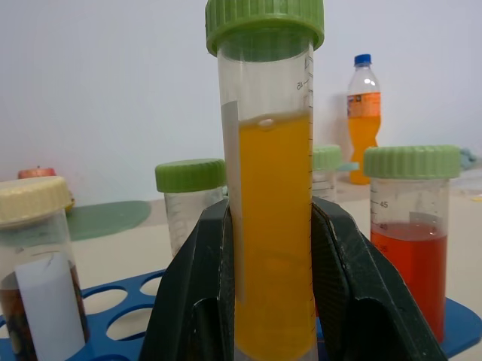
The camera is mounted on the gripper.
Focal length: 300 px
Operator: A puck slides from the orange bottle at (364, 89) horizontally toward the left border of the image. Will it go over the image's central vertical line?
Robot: Yes.
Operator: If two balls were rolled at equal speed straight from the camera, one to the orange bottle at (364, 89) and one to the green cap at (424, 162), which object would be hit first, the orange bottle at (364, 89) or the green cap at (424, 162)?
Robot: The green cap.
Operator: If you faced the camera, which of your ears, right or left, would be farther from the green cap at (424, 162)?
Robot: Right.
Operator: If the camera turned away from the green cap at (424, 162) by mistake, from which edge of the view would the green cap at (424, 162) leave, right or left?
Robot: Right.
